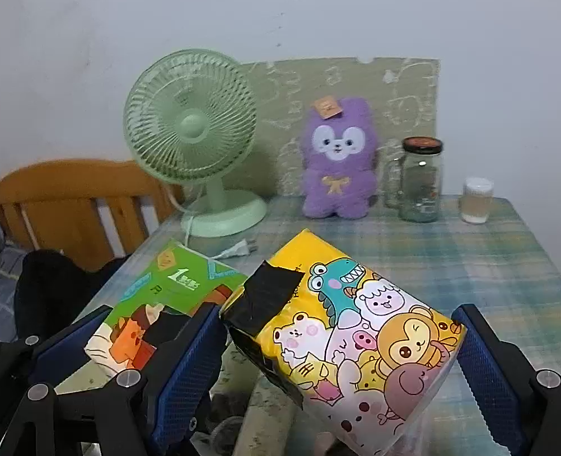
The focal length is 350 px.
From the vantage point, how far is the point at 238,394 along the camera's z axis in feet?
0.915

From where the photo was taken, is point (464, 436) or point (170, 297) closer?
point (170, 297)

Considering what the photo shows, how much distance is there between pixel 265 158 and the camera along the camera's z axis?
709mm

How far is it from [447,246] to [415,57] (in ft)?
1.147

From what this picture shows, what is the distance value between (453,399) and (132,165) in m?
0.765

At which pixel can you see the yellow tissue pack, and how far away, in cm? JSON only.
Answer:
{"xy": [347, 346], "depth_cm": 9.6}

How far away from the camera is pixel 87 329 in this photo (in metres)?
0.133

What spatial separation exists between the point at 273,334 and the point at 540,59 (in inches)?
28.10

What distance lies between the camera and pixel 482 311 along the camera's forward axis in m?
0.361

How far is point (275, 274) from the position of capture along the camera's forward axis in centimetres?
12.1

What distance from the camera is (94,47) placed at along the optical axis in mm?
658

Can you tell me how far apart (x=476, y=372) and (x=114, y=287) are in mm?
540

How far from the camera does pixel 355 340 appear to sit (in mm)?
96

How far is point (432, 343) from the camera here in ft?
0.296

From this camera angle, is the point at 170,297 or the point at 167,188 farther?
the point at 167,188

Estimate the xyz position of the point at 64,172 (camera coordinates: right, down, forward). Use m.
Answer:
(-0.611, -0.146, 0.817)

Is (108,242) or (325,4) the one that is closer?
(325,4)

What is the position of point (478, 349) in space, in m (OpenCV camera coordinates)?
(0.053, 0.035, 0.080)
